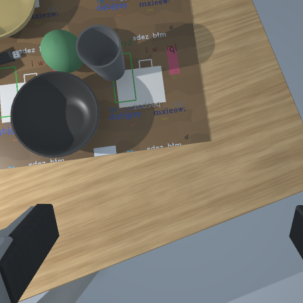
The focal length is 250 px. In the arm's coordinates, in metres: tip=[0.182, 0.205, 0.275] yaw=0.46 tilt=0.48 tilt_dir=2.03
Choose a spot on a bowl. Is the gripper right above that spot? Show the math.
Bowl: pixel (55, 114)
Where the gripper would land: (175, 183)
Gap right in the picture ≈ -0.211 m
Gap up in the picture ≈ 0.118 m
Picture right, in the arm's axes = (cos(yaw), sin(yaw)) = (cos(0.46), sin(0.46)) = (0.896, 0.444)
Picture up, in the arm's axes = (-sin(yaw), cos(yaw)) = (-0.444, 0.896)
Move = gap right × picture right + gap up × picture up = -0.211 × (0.896, 0.444) + 0.118 × (-0.444, 0.896) = (-0.241, 0.012) m
Target = tip + move = (0.182, 0.205) + (-0.241, 0.012) = (-0.059, 0.217) m
Distance to move = √((-0.241)² + 0.012²) = 0.241 m
Lined up (within 0.02 m)? 0.241 ≥ 0.02, so no
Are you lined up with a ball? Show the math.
Ball: pixel (60, 51)
Where the gripper would land: (175, 183)
Gap right in the picture ≈ -0.178 m
Gap up in the picture ≈ 0.203 m
Picture right, in the arm's axes = (cos(yaw), sin(yaw)) = (cos(0.46), sin(0.46)) = (0.896, 0.444)
Picture up, in the arm's axes = (-sin(yaw), cos(yaw)) = (-0.444, 0.896)
Move = gap right × picture right + gap up × picture up = -0.178 × (0.896, 0.444) + 0.203 × (-0.444, 0.896) = (-0.250, 0.103) m
Target = tip + move = (0.182, 0.205) + (-0.250, 0.103) = (-0.068, 0.308) m
Distance to move = √((-0.250)² + 0.103²) = 0.270 m
Lined up (within 0.02 m)? 0.270 ≥ 0.02, so no
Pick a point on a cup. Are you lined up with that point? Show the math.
Cup: pixel (101, 51)
Where the gripper would land: (175, 183)
Gap right in the picture ≈ -0.128 m
Gap up in the picture ≈ 0.223 m
Picture right, in the arm's axes = (cos(yaw), sin(yaw)) = (cos(0.46), sin(0.46)) = (0.896, 0.444)
Picture up, in the arm's axes = (-sin(yaw), cos(yaw)) = (-0.444, 0.896)
Move = gap right × picture right + gap up × picture up = -0.128 × (0.896, 0.444) + 0.223 × (-0.444, 0.896) = (-0.214, 0.143) m
Target = tip + move = (0.182, 0.205) + (-0.214, 0.143) = (-0.032, 0.348) m
Distance to move = √((-0.214)² + 0.143²) = 0.257 m
Lined up (within 0.02 m)? 0.257 ≥ 0.02, so no
